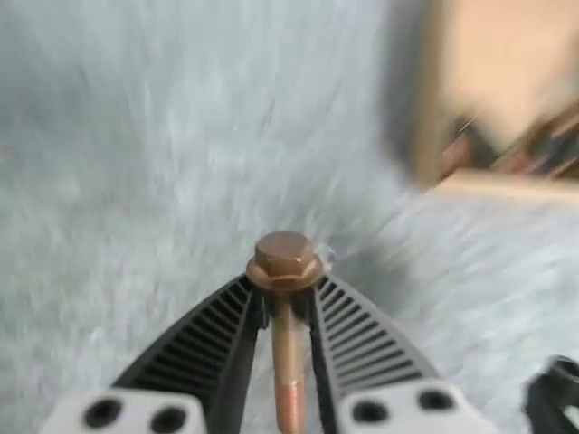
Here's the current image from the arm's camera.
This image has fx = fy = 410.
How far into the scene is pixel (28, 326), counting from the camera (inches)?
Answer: 10.1 in.
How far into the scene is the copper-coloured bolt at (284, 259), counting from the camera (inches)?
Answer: 4.5 in.
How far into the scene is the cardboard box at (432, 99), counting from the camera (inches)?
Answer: 10.9 in.
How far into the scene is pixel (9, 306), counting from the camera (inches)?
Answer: 10.1 in.
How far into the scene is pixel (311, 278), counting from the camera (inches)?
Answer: 4.6 in.
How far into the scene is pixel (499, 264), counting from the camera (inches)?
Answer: 11.7 in.
